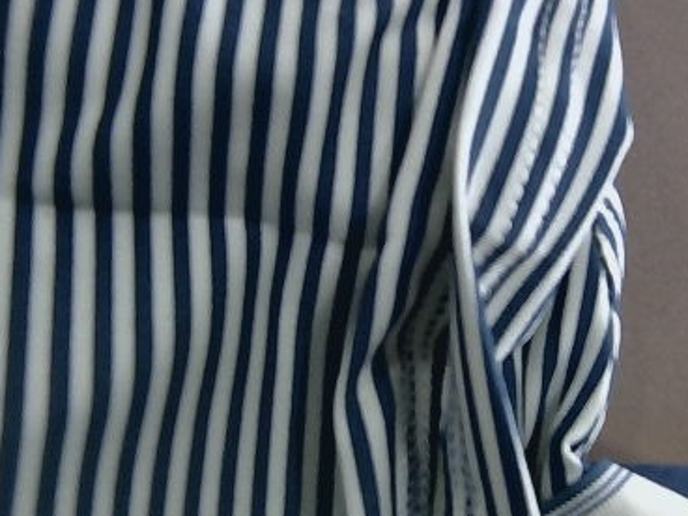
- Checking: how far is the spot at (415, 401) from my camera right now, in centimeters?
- 15.8 cm
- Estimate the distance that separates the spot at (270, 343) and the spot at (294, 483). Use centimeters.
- 2.6 cm
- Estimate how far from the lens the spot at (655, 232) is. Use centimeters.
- 18.2 cm
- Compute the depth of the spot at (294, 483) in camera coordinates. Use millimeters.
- 155 mm
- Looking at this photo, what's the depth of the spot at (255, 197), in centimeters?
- 15.7 cm
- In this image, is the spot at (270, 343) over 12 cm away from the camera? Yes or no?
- yes
